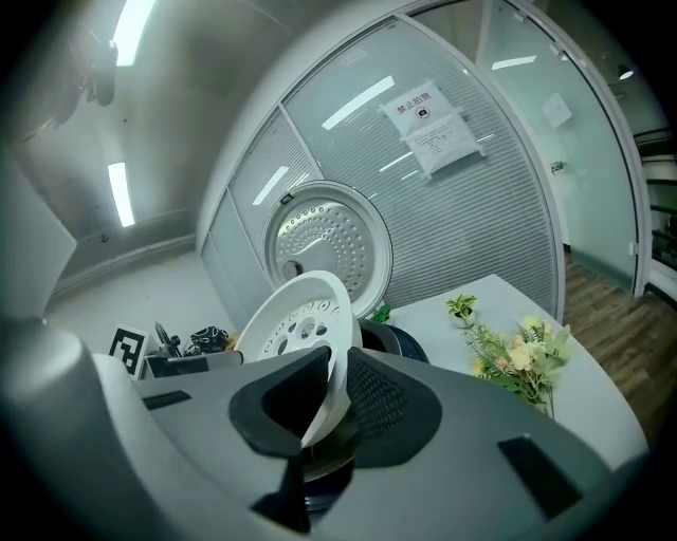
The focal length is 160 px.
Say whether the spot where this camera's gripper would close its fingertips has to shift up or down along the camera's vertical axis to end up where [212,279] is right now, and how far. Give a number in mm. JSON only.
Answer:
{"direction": "down", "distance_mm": 144}

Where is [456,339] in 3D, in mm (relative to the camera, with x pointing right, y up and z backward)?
(316, -186, -346)

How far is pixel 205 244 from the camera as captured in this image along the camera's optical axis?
239.4 cm

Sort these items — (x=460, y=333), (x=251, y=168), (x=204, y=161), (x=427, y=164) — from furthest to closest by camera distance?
(x=204, y=161)
(x=251, y=168)
(x=427, y=164)
(x=460, y=333)

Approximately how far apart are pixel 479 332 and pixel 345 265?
30.1cm

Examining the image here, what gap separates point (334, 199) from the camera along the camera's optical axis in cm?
25.1

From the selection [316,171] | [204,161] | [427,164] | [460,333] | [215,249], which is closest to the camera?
[460,333]

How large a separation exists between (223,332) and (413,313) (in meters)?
2.00

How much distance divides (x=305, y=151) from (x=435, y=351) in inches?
50.13

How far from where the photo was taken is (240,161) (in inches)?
50.47

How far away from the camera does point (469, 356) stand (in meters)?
0.28

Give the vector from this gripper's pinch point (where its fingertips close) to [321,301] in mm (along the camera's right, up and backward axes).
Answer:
(-12, 15, -79)

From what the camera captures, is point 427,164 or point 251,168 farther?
point 251,168

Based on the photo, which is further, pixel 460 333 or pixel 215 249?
pixel 215 249

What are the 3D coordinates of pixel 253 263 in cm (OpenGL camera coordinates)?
(-94.9, 6.9, -168.9)

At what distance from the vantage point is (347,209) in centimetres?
25.0

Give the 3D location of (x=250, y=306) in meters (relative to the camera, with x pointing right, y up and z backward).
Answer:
(-1.259, -0.540, -2.119)

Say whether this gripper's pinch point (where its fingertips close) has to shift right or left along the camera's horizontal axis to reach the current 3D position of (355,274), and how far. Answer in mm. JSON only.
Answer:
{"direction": "right", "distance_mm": 39}

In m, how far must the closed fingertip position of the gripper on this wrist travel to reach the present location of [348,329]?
0.02

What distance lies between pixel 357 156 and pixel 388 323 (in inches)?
35.14

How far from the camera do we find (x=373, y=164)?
0.78 m

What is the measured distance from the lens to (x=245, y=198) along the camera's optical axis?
141.9cm

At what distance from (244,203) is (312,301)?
1.72 metres

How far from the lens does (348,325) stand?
12.1 cm

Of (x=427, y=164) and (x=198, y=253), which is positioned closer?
(x=427, y=164)

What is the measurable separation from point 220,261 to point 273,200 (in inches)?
67.00

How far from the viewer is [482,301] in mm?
407
